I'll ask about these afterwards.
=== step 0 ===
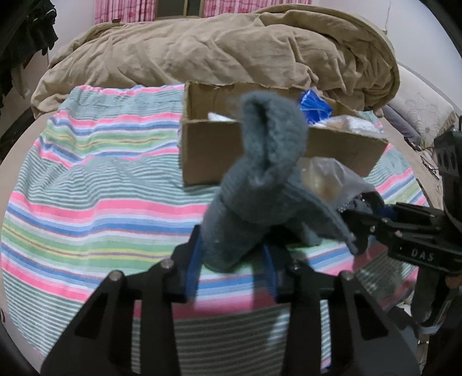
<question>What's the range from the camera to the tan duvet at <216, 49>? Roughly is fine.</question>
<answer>~303 millimetres</answer>
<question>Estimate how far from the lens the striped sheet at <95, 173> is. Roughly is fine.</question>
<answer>~149 millimetres</answer>
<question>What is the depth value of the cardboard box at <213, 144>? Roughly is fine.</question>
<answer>~129 millimetres</answer>
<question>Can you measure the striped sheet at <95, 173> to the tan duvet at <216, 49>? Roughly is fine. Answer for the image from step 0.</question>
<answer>~344 millimetres</answer>
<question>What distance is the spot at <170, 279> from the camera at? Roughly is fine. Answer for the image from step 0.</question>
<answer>~71 millimetres</answer>
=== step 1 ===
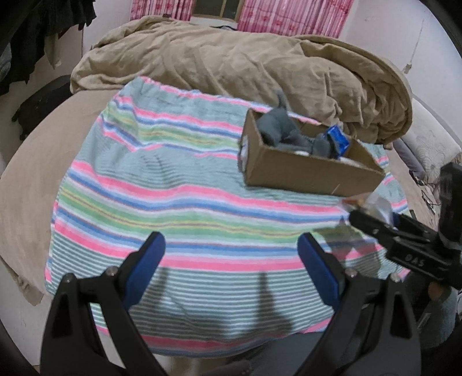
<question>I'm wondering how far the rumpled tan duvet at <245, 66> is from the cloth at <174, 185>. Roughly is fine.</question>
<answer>~368 millimetres</answer>
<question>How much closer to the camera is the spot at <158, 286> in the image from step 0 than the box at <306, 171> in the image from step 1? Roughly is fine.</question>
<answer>150 millimetres</answer>
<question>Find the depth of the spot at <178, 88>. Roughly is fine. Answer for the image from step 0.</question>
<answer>~281 millimetres</answer>
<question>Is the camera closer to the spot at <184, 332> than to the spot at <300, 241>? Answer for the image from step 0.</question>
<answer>yep</answer>
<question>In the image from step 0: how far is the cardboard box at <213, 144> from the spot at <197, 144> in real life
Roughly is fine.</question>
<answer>~12 millimetres</answer>
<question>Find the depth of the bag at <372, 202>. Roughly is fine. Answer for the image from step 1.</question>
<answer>~143 millimetres</answer>
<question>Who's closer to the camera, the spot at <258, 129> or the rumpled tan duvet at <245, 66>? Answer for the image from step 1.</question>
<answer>the spot at <258, 129></answer>
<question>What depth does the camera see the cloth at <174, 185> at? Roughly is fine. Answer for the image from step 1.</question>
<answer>~211 millimetres</answer>
